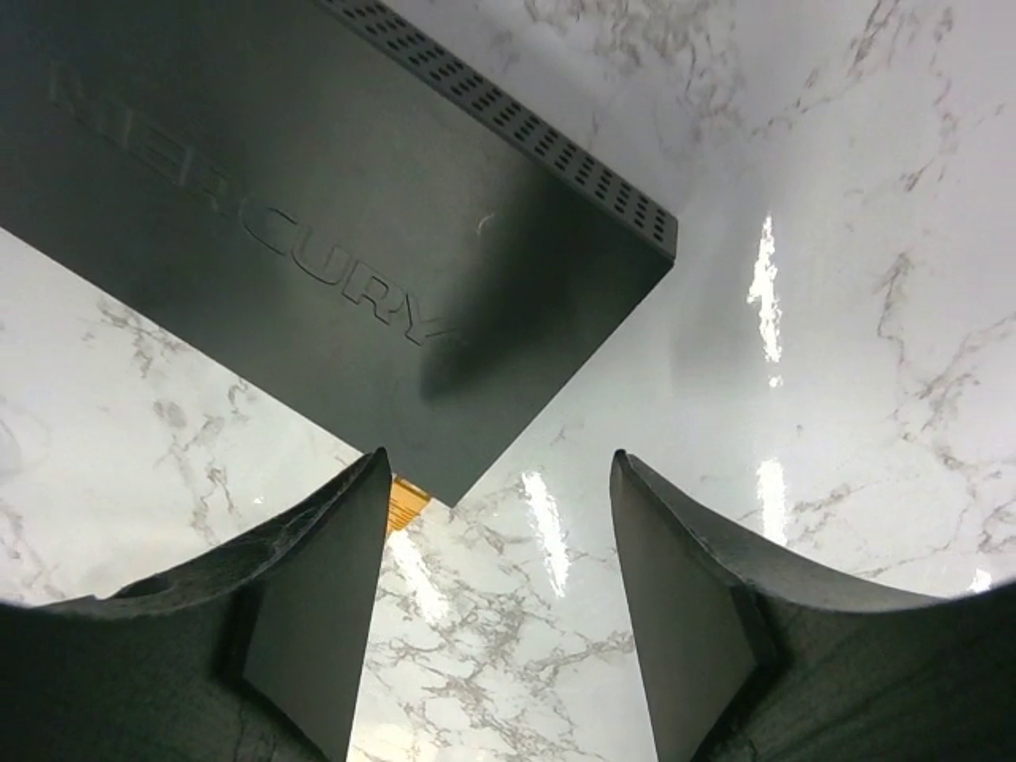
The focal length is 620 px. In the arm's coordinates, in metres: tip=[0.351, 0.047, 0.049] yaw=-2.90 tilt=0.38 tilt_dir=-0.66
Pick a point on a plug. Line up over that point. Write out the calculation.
Plug: at (407, 505)
Spot straight below the gripper: (511, 431)
Error right in the picture: about -0.037 m
Error up in the picture: about -0.045 m
Picture right, in the arm's axes = (cos(yaw), sin(yaw)) = (cos(-2.90), sin(-2.90)) = (-0.971, -0.239)
Picture up, in the arm's axes = (-sin(yaw), cos(yaw)) = (0.239, -0.971)
Move = error right * picture right + error up * picture up = -0.037 * (-0.971, -0.239) + (-0.045) * (0.239, -0.971) = (0.025, 0.053) m
Goal = tip + move = (0.351, 0.047) + (0.025, 0.053) = (0.376, 0.100) m
Distance to move = sqrt(0.025^2 + 0.053^2) = 0.059 m
Already lined up (within 0.02 m)? 0.059 >= 0.02, so no
